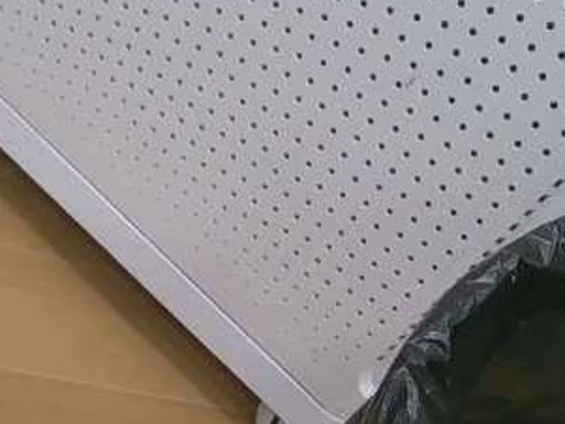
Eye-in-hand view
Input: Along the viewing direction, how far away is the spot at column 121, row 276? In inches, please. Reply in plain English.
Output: The spot at column 121, row 276 sits 29.0 inches from the camera.
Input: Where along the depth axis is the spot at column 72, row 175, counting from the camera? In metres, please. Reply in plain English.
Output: The estimated depth of the spot at column 72, row 175 from the camera is 0.661 metres.
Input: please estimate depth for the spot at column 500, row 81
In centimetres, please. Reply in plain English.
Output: Looking through the camera, the spot at column 500, row 81 is about 47.0 centimetres away.
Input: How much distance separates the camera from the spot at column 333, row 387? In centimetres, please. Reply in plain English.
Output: In camera coordinates, the spot at column 333, row 387 has a depth of 59.4 centimetres.
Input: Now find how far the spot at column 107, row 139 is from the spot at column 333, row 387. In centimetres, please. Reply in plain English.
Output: A straight line from the spot at column 333, row 387 to the spot at column 107, row 139 would be 27.7 centimetres long.
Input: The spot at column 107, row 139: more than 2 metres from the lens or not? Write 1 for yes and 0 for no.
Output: 0
